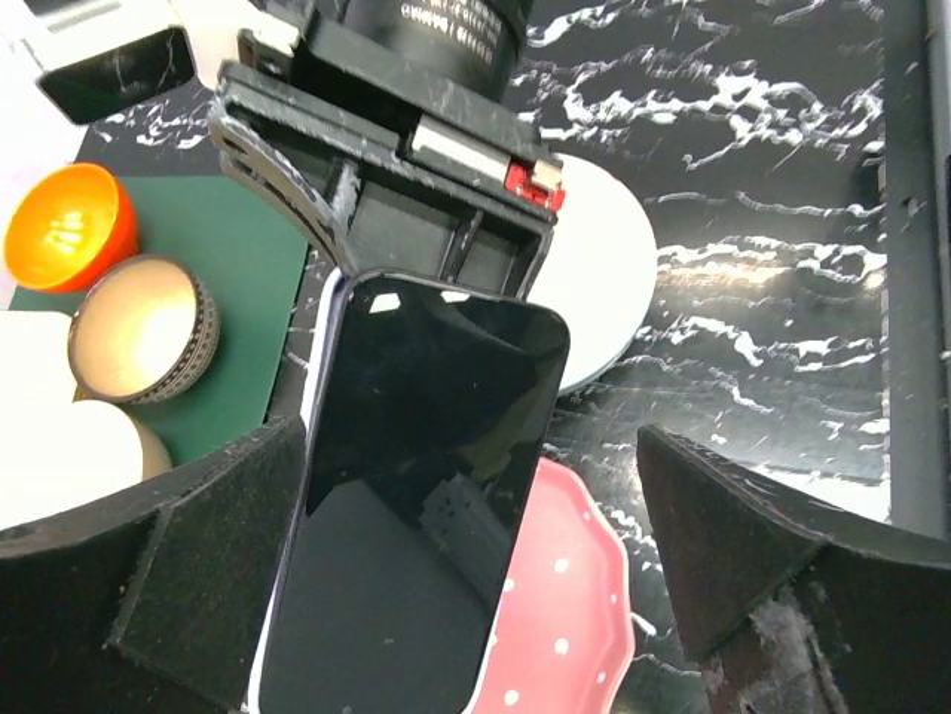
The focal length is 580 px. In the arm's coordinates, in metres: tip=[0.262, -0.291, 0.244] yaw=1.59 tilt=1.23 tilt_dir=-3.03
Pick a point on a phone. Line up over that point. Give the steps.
Phone: at (424, 476)
Going straight down, the gripper lands at: (493, 456)
Offset right in the picture ~ -0.019 m
Offset up in the picture ~ -0.007 m
Picture right, in the arm's axes = (cos(yaw), sin(yaw)) = (cos(1.59), sin(1.59)) = (-0.019, 1.000)
Picture up, in the arm's axes = (-sin(yaw), cos(yaw)) = (-1.000, -0.019)
Move = offset right * picture right + offset up * picture up = -0.019 * (-0.019, 1.000) + (-0.007) * (-1.000, -0.019) = (0.007, -0.019) m
New position = tip + move = (0.262, -0.291) + (0.007, -0.019) = (0.269, -0.310) m
Length of the move = sqrt(0.007**2 + (-0.019)**2) = 0.02025 m
Lined up before moving (within 0.02 m)? 0.02025 >= 0.02, so no
